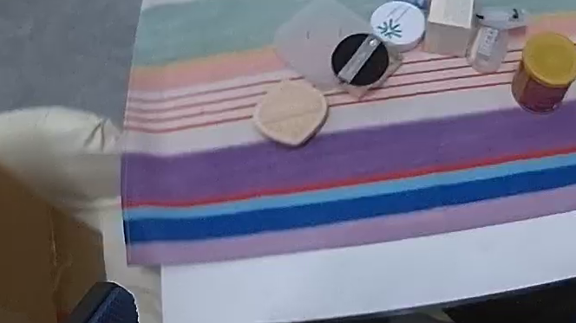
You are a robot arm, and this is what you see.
<question>Quick one: tapping the peach puff to move it farther from the yellow lid. right or left side, as seen in the image? Format: JSON</question>
<answer>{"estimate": "right"}</answer>
<question>A horizontal scan of the image sees the peach puff before the yellow lid. At which edge, left or right, does the scan finish? Format: JSON</question>
<answer>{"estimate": "right"}</answer>
<question>Which side of the photo is the striped cloth at column 414, row 158 not on, left or right? Format: JSON</question>
<answer>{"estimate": "left"}</answer>
